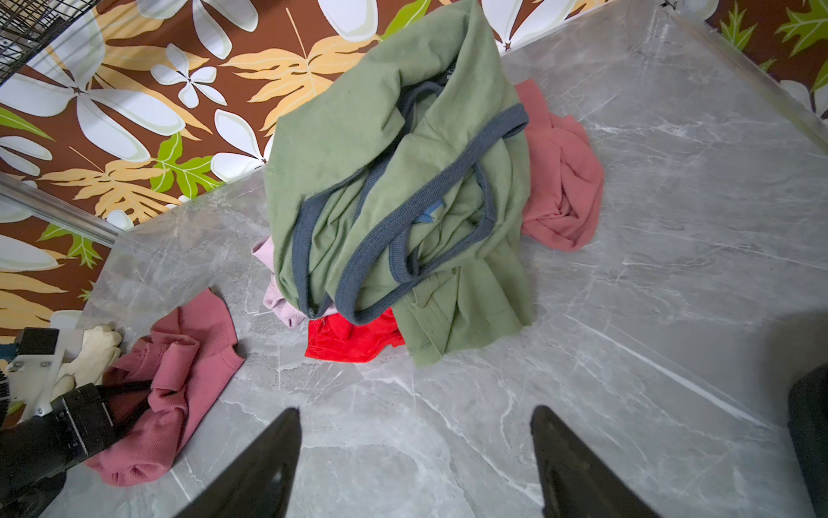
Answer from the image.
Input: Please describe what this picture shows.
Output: The picture shows a green garment with blue trim piled with red and pink fabrics, while a robotic gripper on the left is at another reddish cloth.
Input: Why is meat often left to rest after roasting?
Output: Resting allows the meat to retain more of its juices when it is carved.
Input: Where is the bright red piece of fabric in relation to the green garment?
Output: Partly underneath the green garment
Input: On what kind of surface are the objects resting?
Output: They are resting on a grey, marble-patterned surface.
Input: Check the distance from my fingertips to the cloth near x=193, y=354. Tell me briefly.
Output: From the end effector fingertips to the cloth near x=193, y=354 it is 42.1 centimeters.
